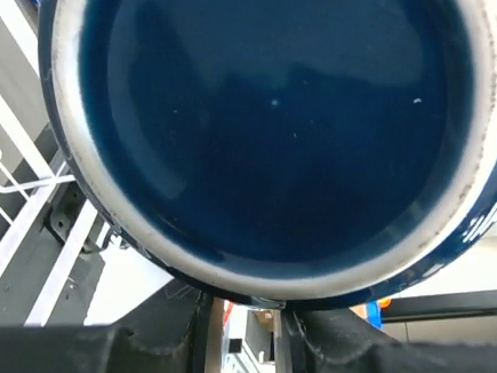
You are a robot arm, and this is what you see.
- gripper tip distance to the dark navy mug: 0.08 m
